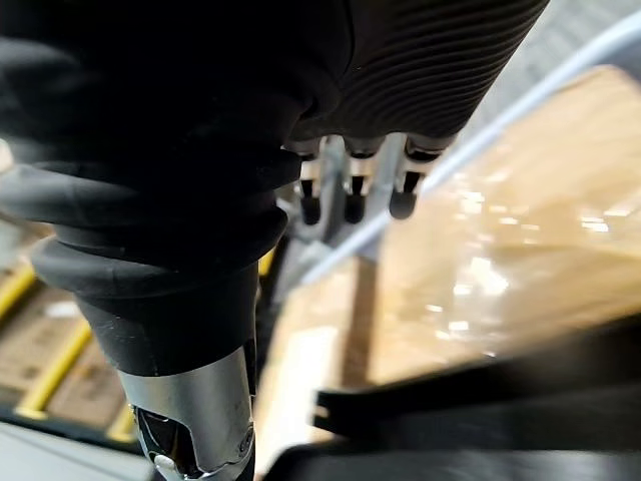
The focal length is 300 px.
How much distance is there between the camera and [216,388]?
8.5cm

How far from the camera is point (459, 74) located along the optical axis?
2.73 inches

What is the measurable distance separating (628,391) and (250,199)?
0.565 ft

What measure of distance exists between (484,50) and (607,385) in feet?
0.499

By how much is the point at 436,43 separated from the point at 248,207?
5.1 centimetres

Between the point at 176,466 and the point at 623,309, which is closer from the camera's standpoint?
the point at 176,466

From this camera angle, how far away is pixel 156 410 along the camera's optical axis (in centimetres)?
8.2

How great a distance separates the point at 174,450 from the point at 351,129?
0.353 ft

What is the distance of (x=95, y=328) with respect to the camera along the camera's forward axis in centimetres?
7.1

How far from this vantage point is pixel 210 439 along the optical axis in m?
0.089

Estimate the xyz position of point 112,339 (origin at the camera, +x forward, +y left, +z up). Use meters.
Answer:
(0.071, 0.047, -0.020)

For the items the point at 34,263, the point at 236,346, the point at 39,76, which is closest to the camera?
the point at 39,76

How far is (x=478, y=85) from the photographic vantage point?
7.4 cm

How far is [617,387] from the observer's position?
126 mm

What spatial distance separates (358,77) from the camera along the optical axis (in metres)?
0.068

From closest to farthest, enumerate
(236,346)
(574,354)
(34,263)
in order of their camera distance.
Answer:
(34,263) < (236,346) < (574,354)

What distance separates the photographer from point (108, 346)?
0.241ft

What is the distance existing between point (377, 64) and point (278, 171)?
1.25 inches

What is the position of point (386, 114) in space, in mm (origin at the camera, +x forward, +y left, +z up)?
(84, -21, 39)

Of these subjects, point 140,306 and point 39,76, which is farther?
point 140,306

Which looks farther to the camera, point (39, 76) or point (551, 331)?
point (551, 331)

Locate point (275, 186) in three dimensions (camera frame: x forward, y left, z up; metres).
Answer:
(0.067, 0.008, 0.015)

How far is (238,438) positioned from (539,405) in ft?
0.462
